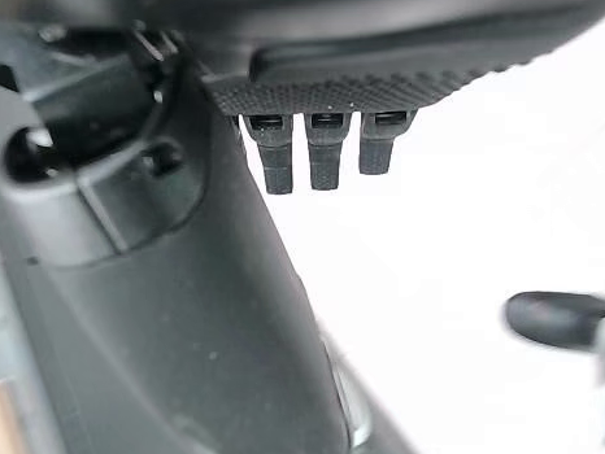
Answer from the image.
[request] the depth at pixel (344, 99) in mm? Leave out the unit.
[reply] 78
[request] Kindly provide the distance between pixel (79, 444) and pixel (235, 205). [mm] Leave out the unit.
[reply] 353
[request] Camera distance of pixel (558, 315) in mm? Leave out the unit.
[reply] 487
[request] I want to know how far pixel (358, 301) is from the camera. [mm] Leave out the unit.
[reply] 619
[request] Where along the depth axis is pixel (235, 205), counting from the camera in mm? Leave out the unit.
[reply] 63
